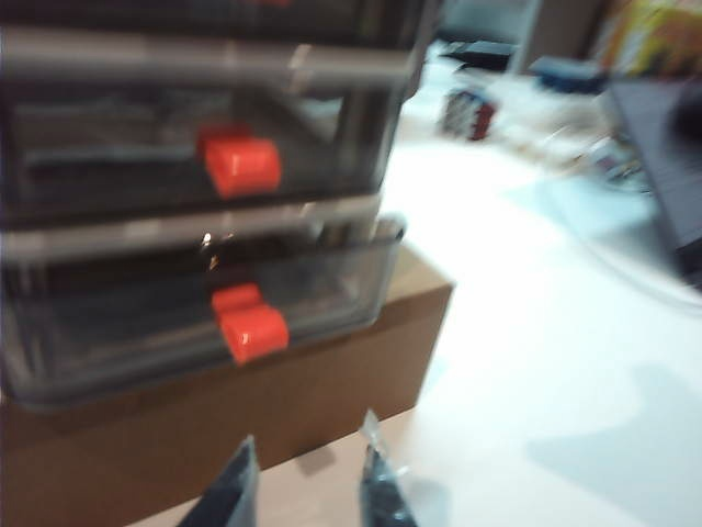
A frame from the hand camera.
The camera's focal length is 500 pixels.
Depth of the spot at pixel (455, 137) from the viewer? Answer: 0.737 m, roughly.
Depth of the spot at pixel (422, 366) from the viewer? Answer: 0.272 m, roughly.
Depth of the spot at pixel (668, 109) from the viewer? Answer: 0.581 m, roughly.
Depth of the spot at pixel (227, 41) from the viewer? Answer: 0.138 m, roughly.
Depth of the spot at pixel (486, 224) from the viewer? Answer: 0.521 m, roughly.
Depth of the spot at pixel (509, 457) from the viewer? Answer: 0.274 m, roughly.
Calculate the distance from the spot at pixel (668, 109) to the spot at pixel (422, 366). Answer: Around 0.506 m.
